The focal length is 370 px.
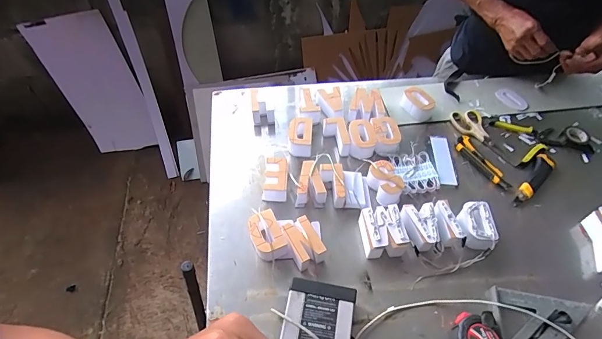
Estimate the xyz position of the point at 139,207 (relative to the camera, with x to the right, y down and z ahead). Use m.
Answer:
(-0.715, 0.166, 1.656)

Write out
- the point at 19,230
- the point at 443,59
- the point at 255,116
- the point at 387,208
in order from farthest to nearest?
the point at 19,230
the point at 443,59
the point at 255,116
the point at 387,208

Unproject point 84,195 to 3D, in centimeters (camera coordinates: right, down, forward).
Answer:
(-107.4, 12.9, 186.0)

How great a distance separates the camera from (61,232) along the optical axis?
180.8cm

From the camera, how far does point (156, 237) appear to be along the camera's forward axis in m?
1.579

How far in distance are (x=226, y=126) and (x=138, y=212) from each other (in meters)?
0.902

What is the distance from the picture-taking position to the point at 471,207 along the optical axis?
2.440 feet

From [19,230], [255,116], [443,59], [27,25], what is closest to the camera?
[255,116]

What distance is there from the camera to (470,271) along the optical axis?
2.309 ft

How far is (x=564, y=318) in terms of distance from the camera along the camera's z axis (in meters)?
0.653

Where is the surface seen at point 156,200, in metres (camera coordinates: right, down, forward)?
(-0.648, 0.139, 1.676)

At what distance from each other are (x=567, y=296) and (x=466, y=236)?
20.5 cm

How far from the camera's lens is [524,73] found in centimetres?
104.6

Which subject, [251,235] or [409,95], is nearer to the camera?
[251,235]

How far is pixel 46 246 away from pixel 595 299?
2.078 meters

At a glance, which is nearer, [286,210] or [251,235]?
[251,235]

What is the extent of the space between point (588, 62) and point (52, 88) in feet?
6.814

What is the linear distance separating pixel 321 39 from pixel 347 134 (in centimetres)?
91.0

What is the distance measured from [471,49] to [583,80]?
13.25 inches

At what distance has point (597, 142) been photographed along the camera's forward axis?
3.055ft

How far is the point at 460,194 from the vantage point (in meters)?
0.803

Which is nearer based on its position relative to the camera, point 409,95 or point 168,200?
point 409,95

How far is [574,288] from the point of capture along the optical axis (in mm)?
697
